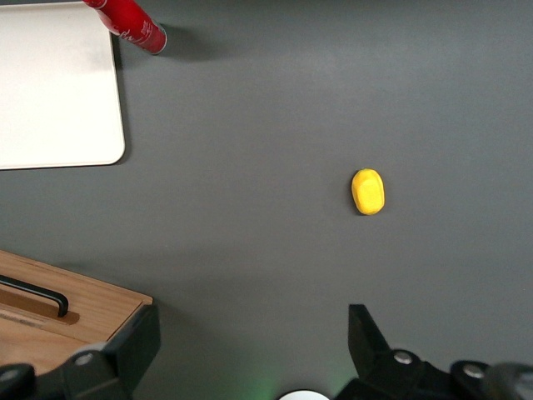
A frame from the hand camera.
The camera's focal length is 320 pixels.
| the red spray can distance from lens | 0.410 metres |
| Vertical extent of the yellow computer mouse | 0.038 metres |
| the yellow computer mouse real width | 0.054 metres |
